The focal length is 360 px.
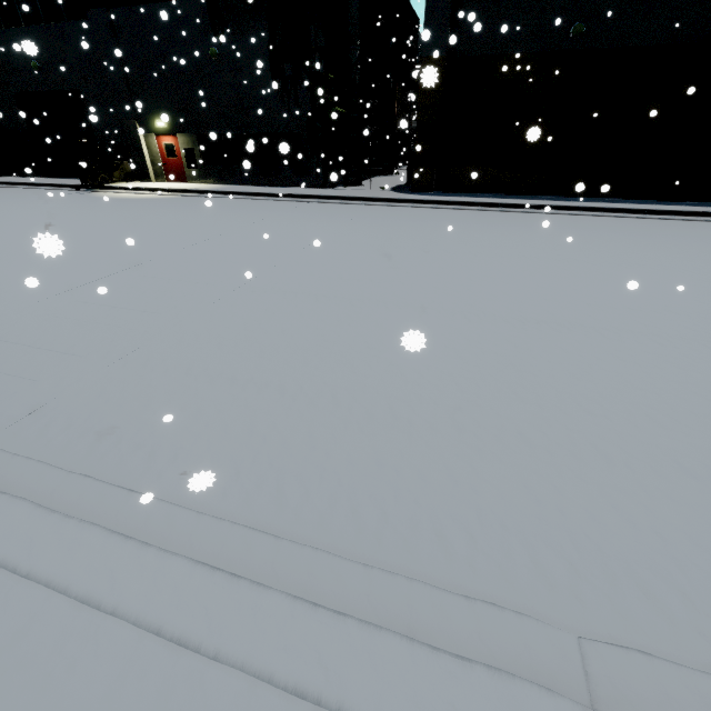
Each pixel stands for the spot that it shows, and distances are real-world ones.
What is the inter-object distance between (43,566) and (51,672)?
0.61 m

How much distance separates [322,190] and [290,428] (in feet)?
53.9

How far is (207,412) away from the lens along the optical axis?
3.71 metres

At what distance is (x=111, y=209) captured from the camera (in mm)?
14398

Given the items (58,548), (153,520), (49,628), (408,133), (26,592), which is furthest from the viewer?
(408,133)

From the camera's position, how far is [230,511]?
2.72m

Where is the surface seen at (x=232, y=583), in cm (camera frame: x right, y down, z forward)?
(-70, 129, 202)

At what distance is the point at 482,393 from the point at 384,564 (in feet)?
7.28

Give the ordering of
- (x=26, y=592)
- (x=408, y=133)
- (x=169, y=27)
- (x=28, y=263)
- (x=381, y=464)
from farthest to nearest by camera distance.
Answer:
1. (x=408, y=133)
2. (x=169, y=27)
3. (x=28, y=263)
4. (x=381, y=464)
5. (x=26, y=592)

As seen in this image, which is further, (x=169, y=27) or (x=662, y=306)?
(x=169, y=27)

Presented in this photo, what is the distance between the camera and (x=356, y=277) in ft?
24.0

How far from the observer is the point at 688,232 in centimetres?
1077

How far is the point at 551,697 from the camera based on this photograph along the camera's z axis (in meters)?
1.60

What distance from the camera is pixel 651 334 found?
203 inches

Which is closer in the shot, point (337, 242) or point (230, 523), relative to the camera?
point (230, 523)

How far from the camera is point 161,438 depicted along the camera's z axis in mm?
3383

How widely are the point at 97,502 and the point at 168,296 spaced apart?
459 cm

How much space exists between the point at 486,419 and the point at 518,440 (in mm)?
361

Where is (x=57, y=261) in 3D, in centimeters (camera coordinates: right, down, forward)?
(-697, -219, 830)

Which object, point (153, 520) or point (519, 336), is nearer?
point (153, 520)

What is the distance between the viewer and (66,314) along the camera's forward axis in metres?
5.80

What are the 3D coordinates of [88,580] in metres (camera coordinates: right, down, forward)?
(-1.52, 1.28, 2.02)

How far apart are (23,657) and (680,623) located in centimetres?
357
